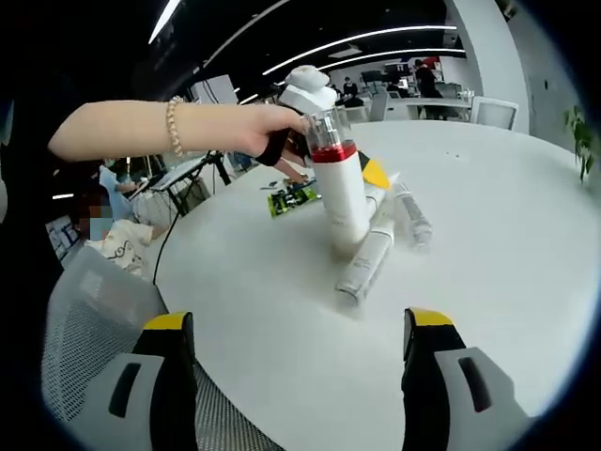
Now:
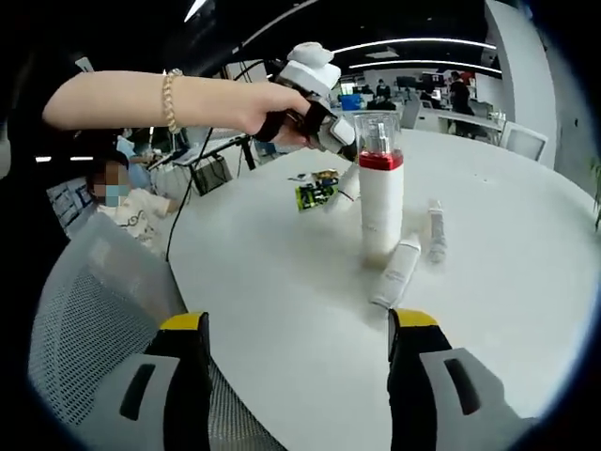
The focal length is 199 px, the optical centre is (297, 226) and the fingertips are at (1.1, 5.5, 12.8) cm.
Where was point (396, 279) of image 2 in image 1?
[363, 266]
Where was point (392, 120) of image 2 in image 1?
[340, 114]
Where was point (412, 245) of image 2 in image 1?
[383, 231]
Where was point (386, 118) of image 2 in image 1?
[331, 112]
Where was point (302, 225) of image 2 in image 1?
[277, 229]
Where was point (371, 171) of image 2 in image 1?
[325, 165]
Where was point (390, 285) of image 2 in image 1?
[357, 272]
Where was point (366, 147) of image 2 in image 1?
[317, 143]
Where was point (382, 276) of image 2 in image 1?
[350, 265]
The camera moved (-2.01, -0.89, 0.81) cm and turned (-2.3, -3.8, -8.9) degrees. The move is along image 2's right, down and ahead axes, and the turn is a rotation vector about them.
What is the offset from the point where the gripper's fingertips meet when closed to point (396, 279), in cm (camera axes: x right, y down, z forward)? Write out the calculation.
Match in image 1: (363, 266)
Lens distortion: too large to triangulate
Estimated depth ≈ 16.9 cm
Right of the camera ≈ 9.5 cm
Down from the camera ≈ 5.1 cm
From the fingertips = (right, down, depth) − fingertips = (9.5, 5.1, 16.9) − (1.1, 5.5, 12.8) = (8.4, -0.4, 4.1) cm
If I closed now, would that point be between the fingertips? no
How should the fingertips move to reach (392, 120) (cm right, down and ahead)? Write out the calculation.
Match in image 1: (340, 114)
Lens distortion: too large to triangulate
Estimated depth ≈ 14.1 cm
Right of the camera ≈ 8.3 cm
Down from the camera ≈ -9.2 cm
From the fingertips = (right, down, depth) − fingertips = (8.3, -9.2, 14.1) − (1.1, 5.5, 12.8) = (7.2, -14.7, 1.3) cm
If I closed now, would that point be between the fingertips? no
